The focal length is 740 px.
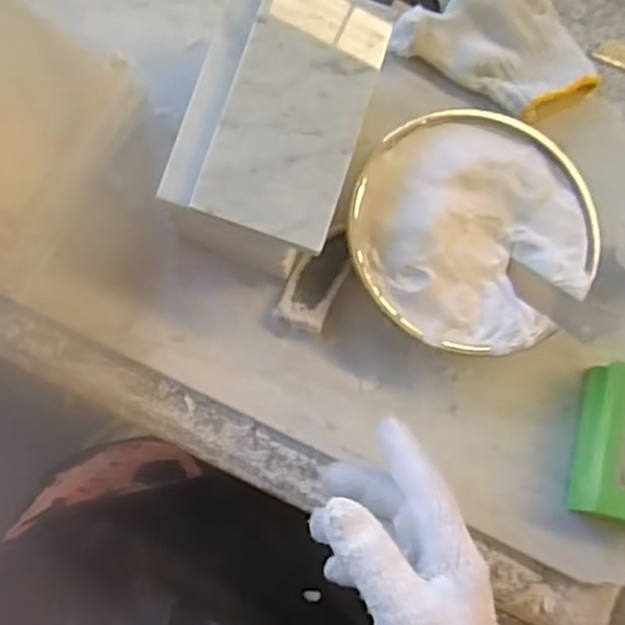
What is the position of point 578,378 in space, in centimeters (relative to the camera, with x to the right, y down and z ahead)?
(16.7, 4.5, 51.2)

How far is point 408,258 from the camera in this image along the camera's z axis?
44.9 centimetres

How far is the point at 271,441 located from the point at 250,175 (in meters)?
0.160

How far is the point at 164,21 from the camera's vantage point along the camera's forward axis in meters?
0.496

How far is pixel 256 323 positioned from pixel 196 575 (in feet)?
0.554

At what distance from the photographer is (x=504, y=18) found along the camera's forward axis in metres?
0.524

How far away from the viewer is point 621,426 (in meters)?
0.478

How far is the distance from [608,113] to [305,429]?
305 mm

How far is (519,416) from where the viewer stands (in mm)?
501

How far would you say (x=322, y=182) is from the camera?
413 mm

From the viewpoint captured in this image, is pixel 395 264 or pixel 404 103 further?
pixel 404 103

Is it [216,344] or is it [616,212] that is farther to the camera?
[616,212]

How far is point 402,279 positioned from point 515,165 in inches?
3.98

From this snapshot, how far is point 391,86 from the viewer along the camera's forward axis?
506mm

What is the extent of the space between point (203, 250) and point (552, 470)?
10.44 inches

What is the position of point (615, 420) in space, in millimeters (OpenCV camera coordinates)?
(178, 68, 480)

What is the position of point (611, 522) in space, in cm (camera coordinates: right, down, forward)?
(18.2, 13.4, 49.4)

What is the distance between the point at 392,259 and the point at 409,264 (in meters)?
0.010

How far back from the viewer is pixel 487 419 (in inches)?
19.45

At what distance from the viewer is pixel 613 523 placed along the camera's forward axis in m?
0.495
